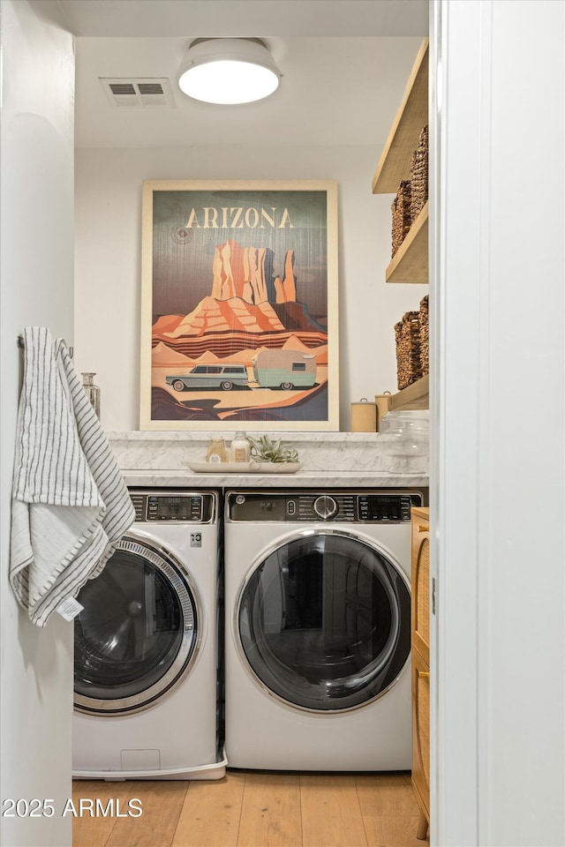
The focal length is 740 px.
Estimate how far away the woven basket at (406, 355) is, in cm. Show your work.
Edges: (406, 312), (409, 385)
True size ≈ 21.4 cm
Size in pixels = √((409 − 406)² + (385 − 312)²) = 73 px
Distance from the camera = focal length × true size / size in pixels = 740 × 21.4 / 73 = 216.9 cm
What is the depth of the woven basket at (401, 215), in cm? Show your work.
Edges: (408, 180), (391, 259)
True size ≈ 23.4 cm
Size in pixels = √((408 − 391)² + (259 − 180)²) = 81 px
Distance from the camera = focal length × true size / size in pixels = 740 × 23.4 / 81 = 213.8 cm
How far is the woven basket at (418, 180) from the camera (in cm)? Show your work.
Edges: (427, 126), (411, 224)
True size ≈ 25.6 cm
Size in pixels = √((427 − 411)² + (224 − 126)²) = 99 px
Distance from the camera = focal length × true size / size in pixels = 740 × 25.6 / 99 = 191.4 cm
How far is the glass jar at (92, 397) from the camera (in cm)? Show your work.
Edges: (86, 372), (99, 419)
True size ≈ 19.3 cm
Size in pixels = √((99 − 86)² + (419 − 372)²) = 49 px
Distance from the camera = focal length × true size / size in pixels = 740 × 19.3 / 49 = 291.5 cm
